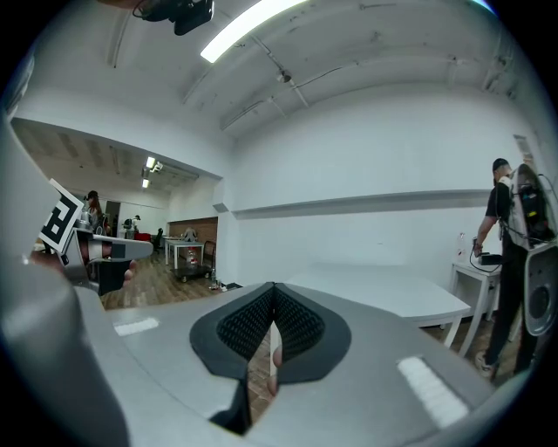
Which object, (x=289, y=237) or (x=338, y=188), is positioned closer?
(x=338, y=188)

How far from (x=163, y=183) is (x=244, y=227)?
535.2cm

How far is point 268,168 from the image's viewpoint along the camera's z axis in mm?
1869

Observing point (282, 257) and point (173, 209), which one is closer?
point (282, 257)

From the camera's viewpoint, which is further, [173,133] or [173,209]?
[173,209]

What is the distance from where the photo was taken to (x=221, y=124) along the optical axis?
2.10m

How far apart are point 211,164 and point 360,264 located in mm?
2622

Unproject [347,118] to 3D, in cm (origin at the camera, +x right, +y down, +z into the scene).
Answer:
(83.6, -123.4, 124.0)

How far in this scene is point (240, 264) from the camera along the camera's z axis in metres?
2.27

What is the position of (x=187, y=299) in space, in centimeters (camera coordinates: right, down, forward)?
(-134.0, 117.7, 155.5)

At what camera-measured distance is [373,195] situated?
3.563ft

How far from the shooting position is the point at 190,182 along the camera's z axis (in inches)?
158.11

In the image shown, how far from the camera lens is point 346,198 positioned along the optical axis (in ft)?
4.16

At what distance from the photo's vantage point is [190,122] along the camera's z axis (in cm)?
163.2

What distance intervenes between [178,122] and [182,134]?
211mm

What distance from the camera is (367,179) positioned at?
44.12 inches

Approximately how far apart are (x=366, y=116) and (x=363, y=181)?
829 mm

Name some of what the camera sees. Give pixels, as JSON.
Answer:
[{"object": "person", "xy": [500, 202]}]
